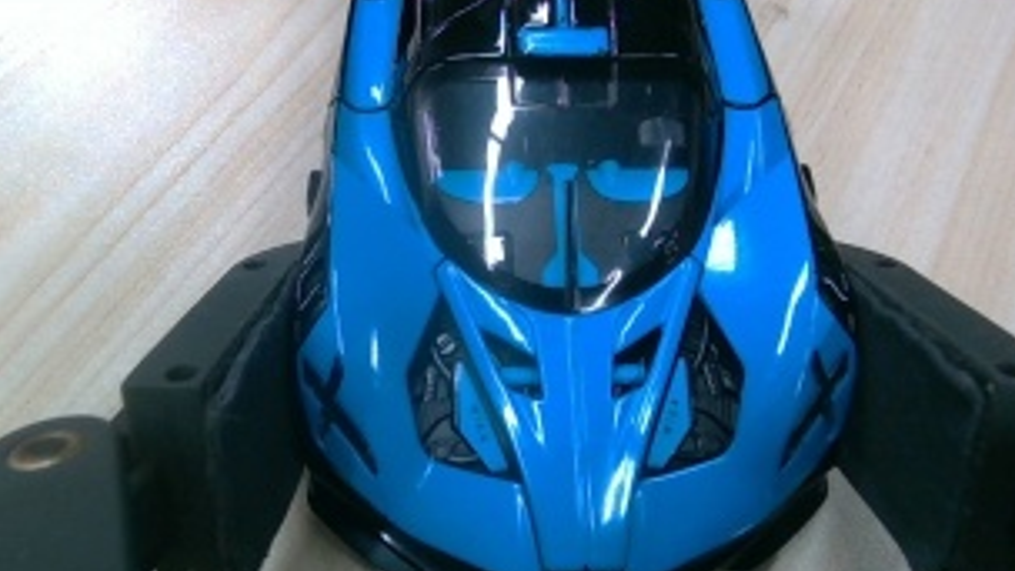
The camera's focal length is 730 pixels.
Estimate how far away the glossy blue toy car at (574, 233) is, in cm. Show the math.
Real size: about 6.1 cm
Edges: (312, 233), (823, 233)
Size in the image = 823 - 312 = 511 px
Depth = focal length * real size / size in the image = 730 * 6.1 / 511 = 8.7 cm
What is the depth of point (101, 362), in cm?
10.7
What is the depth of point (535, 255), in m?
0.090
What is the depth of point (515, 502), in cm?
8.0
